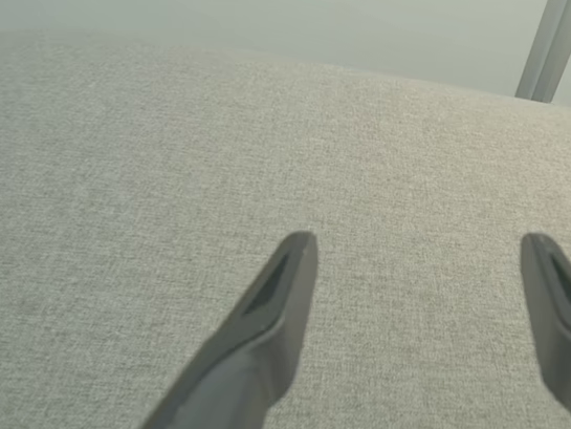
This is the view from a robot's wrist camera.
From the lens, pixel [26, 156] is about 11.4 inches away.
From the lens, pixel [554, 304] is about 3.2 inches away.
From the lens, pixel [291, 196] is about 10.7 inches away.
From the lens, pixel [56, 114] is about 12.8 inches away.
